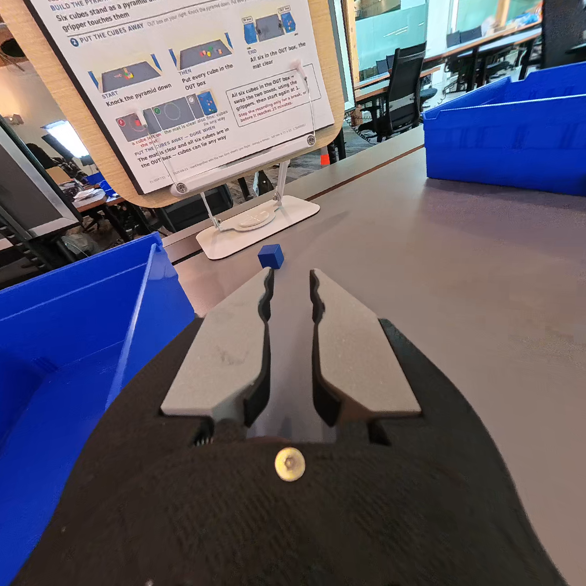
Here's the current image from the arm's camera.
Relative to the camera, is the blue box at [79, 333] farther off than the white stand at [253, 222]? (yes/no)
No.
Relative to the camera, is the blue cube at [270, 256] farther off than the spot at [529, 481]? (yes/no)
Yes.
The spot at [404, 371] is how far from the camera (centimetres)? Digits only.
7.4
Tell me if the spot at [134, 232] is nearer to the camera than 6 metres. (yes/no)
Yes.
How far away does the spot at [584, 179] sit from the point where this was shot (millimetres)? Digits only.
278
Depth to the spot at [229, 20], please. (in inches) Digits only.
11.2
